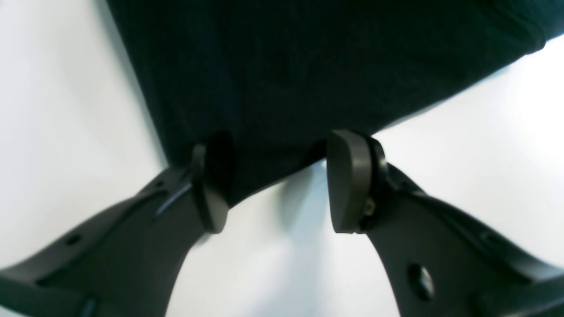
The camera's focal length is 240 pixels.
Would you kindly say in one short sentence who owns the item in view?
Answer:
I'm afraid the photo can't tell me who owns it.
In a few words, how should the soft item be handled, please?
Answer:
Pinch its edge gently, without tugging.
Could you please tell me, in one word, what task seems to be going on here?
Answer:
Folding
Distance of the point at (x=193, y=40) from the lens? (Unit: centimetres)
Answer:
around 10.8cm
